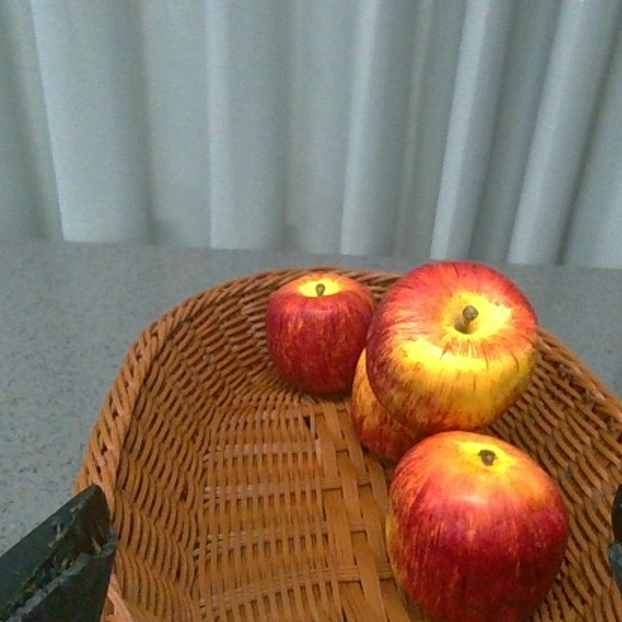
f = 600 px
Could you tell me how far to the left or right the apple basket at column 255, row 603 is from the fingers?
Answer: 25mm left
How far into the scene is the apple basket at column 255, row 603, counting from the camera?
Answer: approx. 245mm
